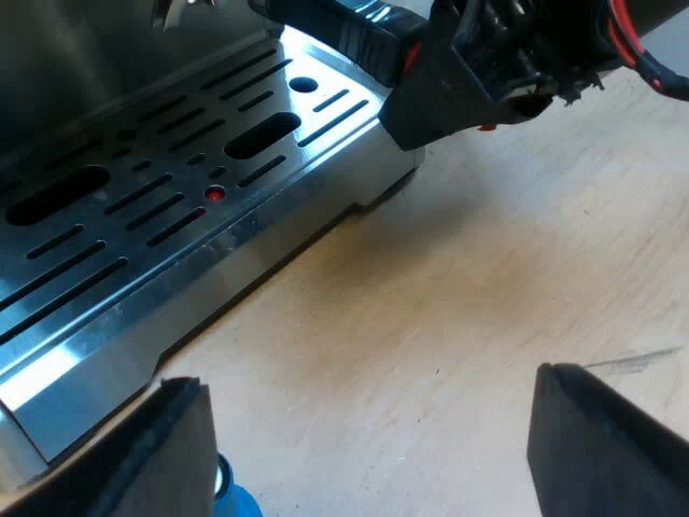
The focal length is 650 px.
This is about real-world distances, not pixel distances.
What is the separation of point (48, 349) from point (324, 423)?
0.132 m

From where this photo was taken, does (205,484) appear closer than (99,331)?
Yes

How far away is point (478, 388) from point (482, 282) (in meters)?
0.077

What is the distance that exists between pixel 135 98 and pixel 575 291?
0.292 meters

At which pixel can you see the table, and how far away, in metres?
(452, 302), 0.391 metres

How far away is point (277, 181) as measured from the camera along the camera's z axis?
35.9 cm

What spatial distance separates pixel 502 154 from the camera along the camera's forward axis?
0.494 m

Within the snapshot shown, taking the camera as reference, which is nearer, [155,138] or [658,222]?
[155,138]

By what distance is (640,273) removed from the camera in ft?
1.398

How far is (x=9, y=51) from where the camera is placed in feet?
1.036

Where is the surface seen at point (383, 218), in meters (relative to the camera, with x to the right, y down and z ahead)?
(0.020, -0.038, 0.433)

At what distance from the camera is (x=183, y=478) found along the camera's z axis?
0.102 metres

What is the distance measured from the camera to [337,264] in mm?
401

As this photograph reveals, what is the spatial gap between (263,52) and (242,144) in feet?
0.302

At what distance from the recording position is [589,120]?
53.8 centimetres

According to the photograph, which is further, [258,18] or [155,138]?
[258,18]

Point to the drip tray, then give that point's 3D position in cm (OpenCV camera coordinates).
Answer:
[128,312], at (-10.1, 1.7, 29.5)

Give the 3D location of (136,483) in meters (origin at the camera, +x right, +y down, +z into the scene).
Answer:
(-0.028, 0.027, 0.084)

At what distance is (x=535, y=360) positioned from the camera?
1.213 feet
